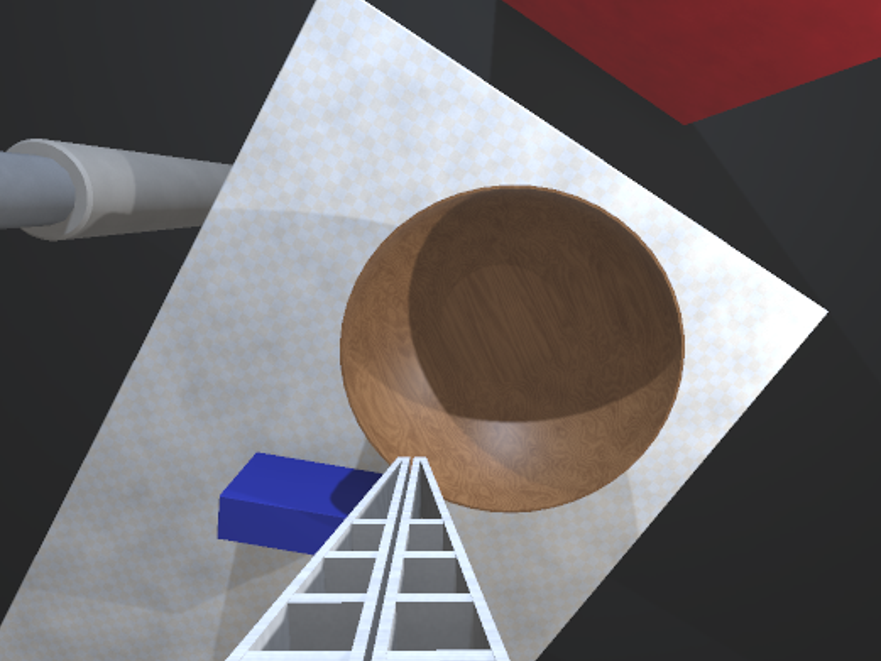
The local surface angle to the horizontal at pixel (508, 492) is 77 deg.
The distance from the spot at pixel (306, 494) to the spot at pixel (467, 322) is 22 cm.
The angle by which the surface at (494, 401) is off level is 42 deg.
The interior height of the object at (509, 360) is 10 cm.
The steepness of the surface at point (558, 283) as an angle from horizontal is 39 deg.
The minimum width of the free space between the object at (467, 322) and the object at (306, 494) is 7 cm.
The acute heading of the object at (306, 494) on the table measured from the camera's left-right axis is 9 deg.
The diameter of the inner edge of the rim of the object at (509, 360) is 25 cm.
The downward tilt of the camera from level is 74 deg.
